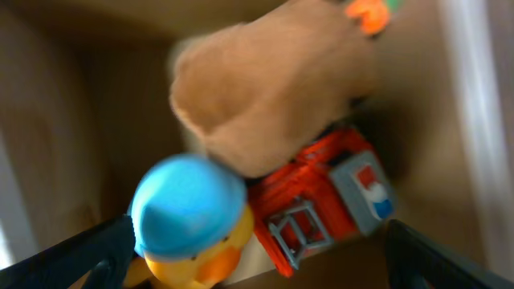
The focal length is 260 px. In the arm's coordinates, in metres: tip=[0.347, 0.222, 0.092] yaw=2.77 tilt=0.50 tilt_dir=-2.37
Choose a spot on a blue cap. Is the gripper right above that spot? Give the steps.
Blue cap: at (189, 217)
Where the gripper would land: (240, 217)
Error right in the image ≈ -0.024 m
Error up in the image ≈ 0.003 m
Image right, in the arm's axes = (cos(yaw), sin(yaw)) = (cos(2.77), sin(2.77)) = (-0.932, 0.363)
Image up, in the arm's axes = (-sin(yaw), cos(yaw)) = (-0.363, -0.932)
Move = error right * image right + error up * image up = -0.024 * (-0.932, 0.363) + 0.003 * (-0.363, -0.932) = (0.021, -0.012) m
Goal = tip + move = (0.347, 0.222) + (0.021, -0.012) = (0.368, 0.210) m
Distance to move = sqrt(0.021^2 + (-0.012)^2) = 0.024 m
Lined up (within 0.02 m)? 0.024 >= 0.02, so no
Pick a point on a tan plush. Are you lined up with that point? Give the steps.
Tan plush: at (273, 95)
Where the gripper would land: (240, 217)
Error right in the image ≈ 0.011 m
Error up in the image ≈ 0.056 m
Image right, in the arm's axes = (cos(yaw), sin(yaw)) = (cos(2.77), sin(2.77)) = (-0.932, 0.363)
Image up, in the arm's axes = (-sin(yaw), cos(yaw)) = (-0.363, -0.932)
Move = error right * image right + error up * image up = 0.011 * (-0.932, 0.363) + 0.056 * (-0.363, -0.932) = (-0.031, -0.048) m
Goal = tip + move = (0.347, 0.222) + (-0.031, -0.048) = (0.316, 0.174) m
Distance to move = sqrt((-0.031)^2 + (-0.048)^2) = 0.057 m
Lined up (within 0.02 m)? 0.057 >= 0.02, so no
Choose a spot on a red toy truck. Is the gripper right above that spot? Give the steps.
Red toy truck: at (322, 204)
Where the gripper would land: (240, 217)
Error right in the image ≈ 0.041 m
Error up in the image ≈ 0.005 m
Image right, in the arm's axes = (cos(yaw), sin(yaw)) = (cos(2.77), sin(2.77)) = (-0.932, 0.363)
Image up, in the arm's axes = (-sin(yaw), cos(yaw)) = (-0.363, -0.932)
Move = error right * image right + error up * image up = 0.041 * (-0.932, 0.363) + 0.005 * (-0.363, -0.932) = (-0.040, 0.010) m
Goal = tip + move = (0.347, 0.222) + (-0.040, 0.010) = (0.307, 0.232) m
Distance to move = sqrt((-0.040)^2 + 0.010^2) = 0.041 m
Lined up (within 0.02 m)? 0.041 >= 0.02, so no
